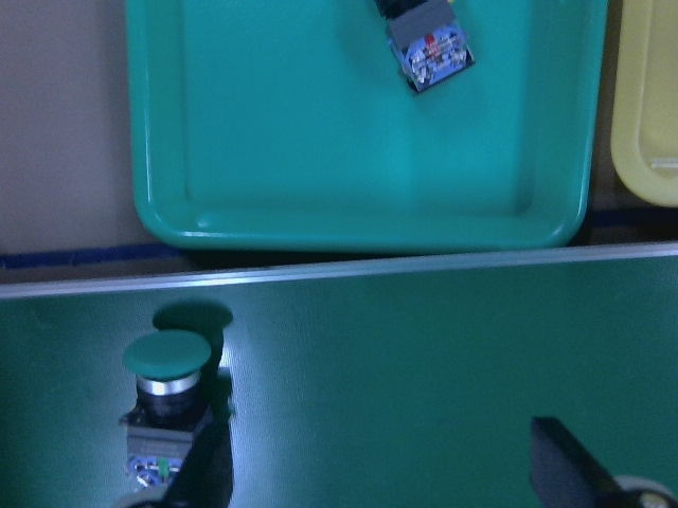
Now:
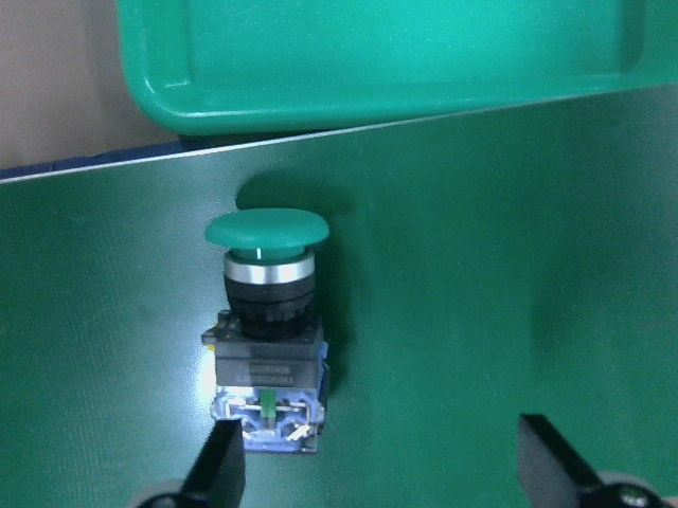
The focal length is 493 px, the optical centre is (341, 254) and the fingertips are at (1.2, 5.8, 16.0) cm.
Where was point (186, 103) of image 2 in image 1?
[182, 222]
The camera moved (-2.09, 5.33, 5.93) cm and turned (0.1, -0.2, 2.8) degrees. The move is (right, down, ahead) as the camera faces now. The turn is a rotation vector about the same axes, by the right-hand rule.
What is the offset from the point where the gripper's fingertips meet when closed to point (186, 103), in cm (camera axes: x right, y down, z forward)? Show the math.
In image 1: (182, 222)
Lens distortion: small
Corrected for the turn = (182, 222) rotated by (-0.1, 0.2, -2.8) degrees = (183, 231)
Disparity in y = 231 - 103 = 128 px
Pixels from centre = 231 - 254 = -23 px
Depth = (focal length · move down - pixels from centre · move ahead) / disparity = (493 · 5.33 - (-23) · 5.93) / 128 = (2627.69 - (-136.39)) / 128 = 2764.08 / 128 = 21.6 cm
Right of the camera = (x - centre x) · depth / focal length = (186 - 341) · 21.6 / 493 = -6.8 cm
Down from the camera = (y - centre y) · depth / focal length = (103 - 254) · 21.6 / 493 = -6.6 cm
From the fingertips = (right, down, depth) - fingertips = (-6.8, -6.6, 21.6) - (1.2, 5.8, 16.0) = (-8.0, -12.4, 5.6) cm
Between the fingers? no
